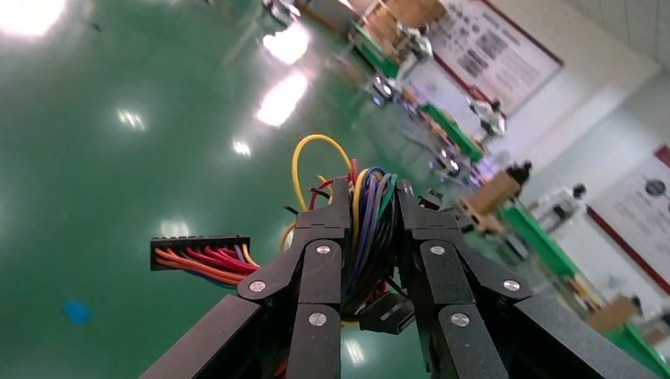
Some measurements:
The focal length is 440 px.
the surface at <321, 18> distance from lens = 8.387 m
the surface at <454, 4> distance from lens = 8.120 m
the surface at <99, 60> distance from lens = 2.675 m
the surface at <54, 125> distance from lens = 2.074 m
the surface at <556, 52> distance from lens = 7.055 m
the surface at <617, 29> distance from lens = 6.445 m
